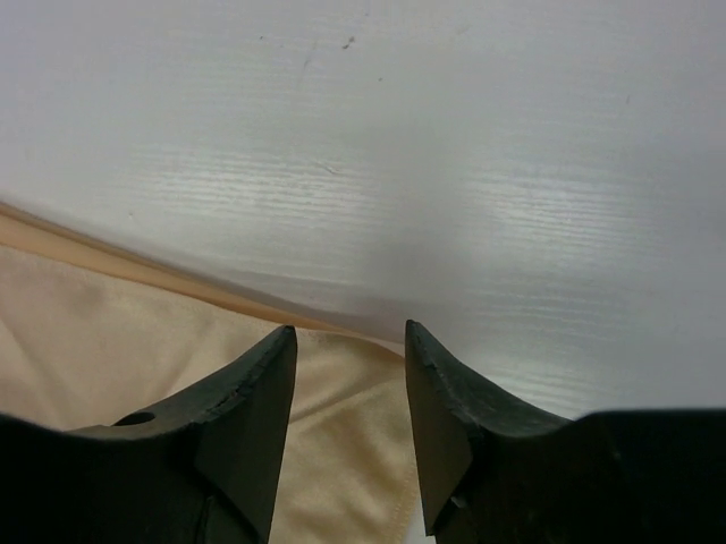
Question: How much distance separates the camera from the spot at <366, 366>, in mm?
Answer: 202

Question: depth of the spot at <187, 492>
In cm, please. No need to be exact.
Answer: 6

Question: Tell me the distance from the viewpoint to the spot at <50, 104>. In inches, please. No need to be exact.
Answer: 8

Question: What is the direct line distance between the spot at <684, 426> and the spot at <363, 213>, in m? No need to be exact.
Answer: 0.17

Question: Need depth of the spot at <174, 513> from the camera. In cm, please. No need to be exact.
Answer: 6

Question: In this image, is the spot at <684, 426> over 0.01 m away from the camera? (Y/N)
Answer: Y

